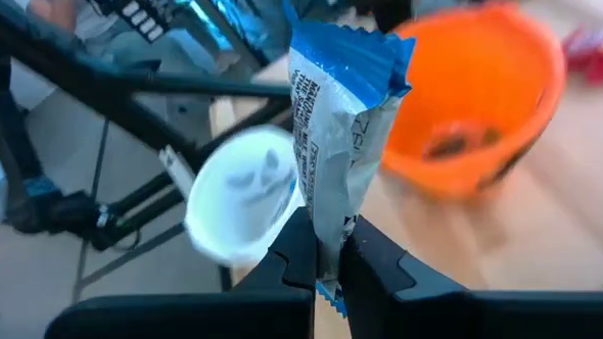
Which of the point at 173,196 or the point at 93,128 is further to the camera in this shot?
the point at 93,128

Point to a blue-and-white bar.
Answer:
(336, 123)

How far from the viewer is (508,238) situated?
312 mm

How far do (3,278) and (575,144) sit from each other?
350.9 cm

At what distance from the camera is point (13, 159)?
0.482 metres

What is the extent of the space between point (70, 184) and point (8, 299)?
89.8cm

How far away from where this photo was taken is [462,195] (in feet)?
1.062

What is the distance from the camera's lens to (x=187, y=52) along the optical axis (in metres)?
2.027

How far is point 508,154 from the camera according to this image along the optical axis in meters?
0.223

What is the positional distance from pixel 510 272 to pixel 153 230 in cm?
196.7

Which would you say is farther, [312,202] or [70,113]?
[70,113]

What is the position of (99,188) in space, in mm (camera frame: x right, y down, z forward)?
(-1469, 138, 2420)

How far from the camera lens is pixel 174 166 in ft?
1.589

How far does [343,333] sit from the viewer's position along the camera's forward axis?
1.127ft

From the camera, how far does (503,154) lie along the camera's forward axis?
8.77 inches

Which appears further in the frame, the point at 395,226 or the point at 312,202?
the point at 395,226

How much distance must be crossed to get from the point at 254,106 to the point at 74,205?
1.116 ft

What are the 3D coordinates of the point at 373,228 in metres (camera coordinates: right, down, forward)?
(0.019, 0.016, 0.089)
